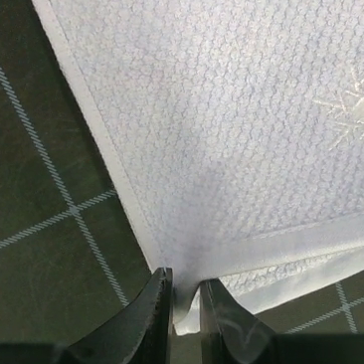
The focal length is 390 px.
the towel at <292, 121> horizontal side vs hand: right
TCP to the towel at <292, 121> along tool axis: 2.3 in
